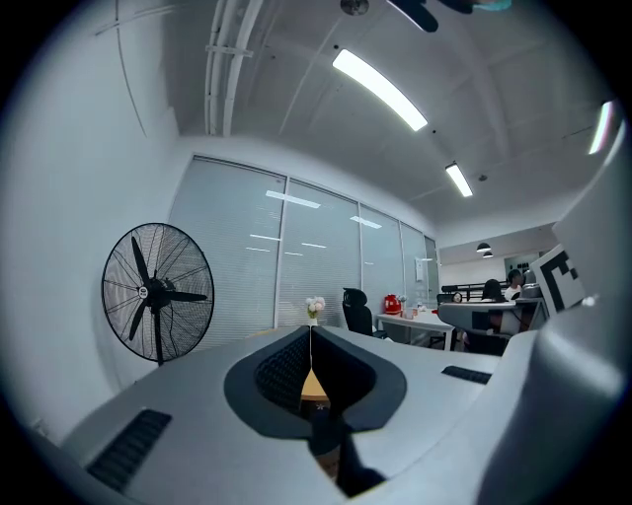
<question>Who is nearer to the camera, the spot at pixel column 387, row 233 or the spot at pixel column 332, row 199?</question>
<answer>The spot at pixel column 332, row 199.</answer>
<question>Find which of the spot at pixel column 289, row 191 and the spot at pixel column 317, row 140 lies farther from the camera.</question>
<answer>The spot at pixel column 317, row 140.</answer>
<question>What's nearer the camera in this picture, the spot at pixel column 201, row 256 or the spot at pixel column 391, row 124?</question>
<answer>The spot at pixel column 201, row 256.</answer>
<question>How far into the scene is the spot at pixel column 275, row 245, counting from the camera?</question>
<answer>148cm.</answer>
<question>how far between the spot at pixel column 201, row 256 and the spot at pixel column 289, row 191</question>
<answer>125cm.</answer>
